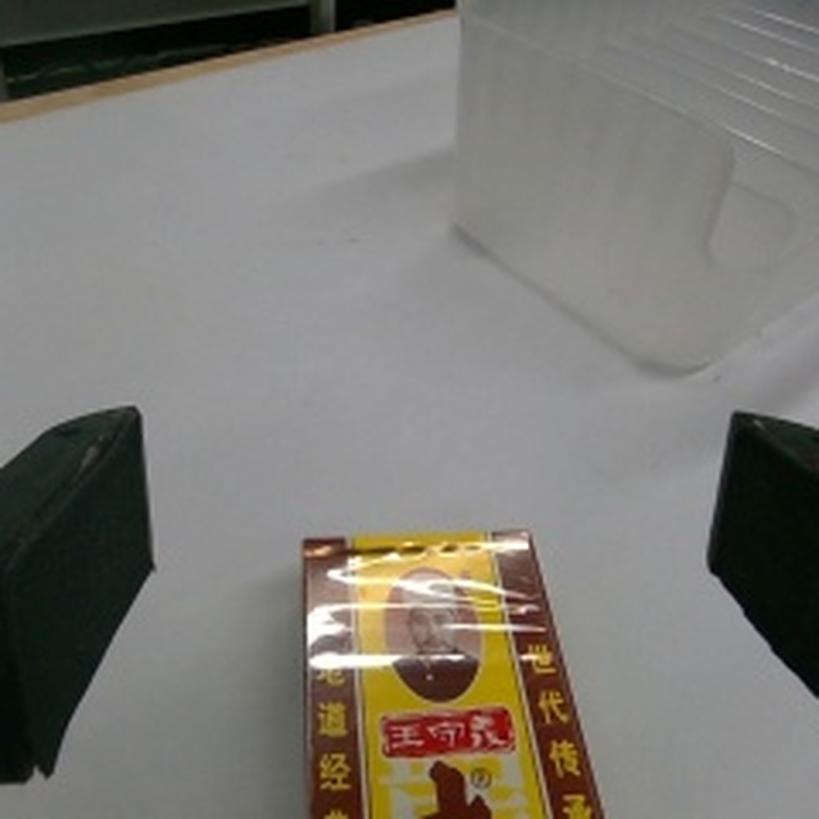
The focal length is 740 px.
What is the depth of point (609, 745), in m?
0.179
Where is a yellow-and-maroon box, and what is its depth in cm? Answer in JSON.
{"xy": [445, 742], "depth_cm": 15.3}
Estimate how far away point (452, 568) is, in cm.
18.4
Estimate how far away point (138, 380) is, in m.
0.257
